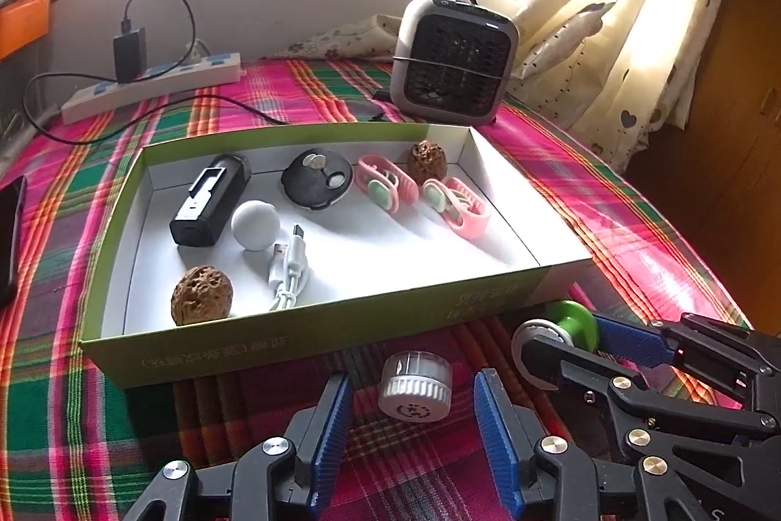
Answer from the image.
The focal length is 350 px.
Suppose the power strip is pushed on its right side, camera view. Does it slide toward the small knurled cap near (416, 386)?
No.
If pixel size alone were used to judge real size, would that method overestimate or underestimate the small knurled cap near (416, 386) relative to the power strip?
Overestimate.
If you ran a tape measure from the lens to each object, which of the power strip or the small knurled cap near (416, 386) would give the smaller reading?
The small knurled cap.
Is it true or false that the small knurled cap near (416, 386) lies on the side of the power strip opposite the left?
True.
